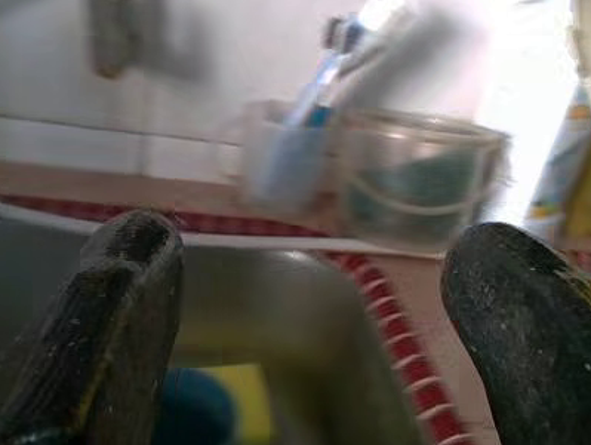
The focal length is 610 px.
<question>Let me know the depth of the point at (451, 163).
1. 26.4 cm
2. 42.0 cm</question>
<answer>2.</answer>
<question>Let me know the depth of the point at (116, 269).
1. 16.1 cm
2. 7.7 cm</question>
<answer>2.</answer>
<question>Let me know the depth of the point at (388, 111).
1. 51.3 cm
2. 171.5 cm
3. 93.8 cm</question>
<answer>1.</answer>
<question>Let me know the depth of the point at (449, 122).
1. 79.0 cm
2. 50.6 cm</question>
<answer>2.</answer>
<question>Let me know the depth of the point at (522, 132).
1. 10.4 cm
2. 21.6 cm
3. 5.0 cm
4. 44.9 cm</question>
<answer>4.</answer>
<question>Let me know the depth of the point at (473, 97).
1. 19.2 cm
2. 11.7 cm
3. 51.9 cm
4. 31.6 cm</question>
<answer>3.</answer>
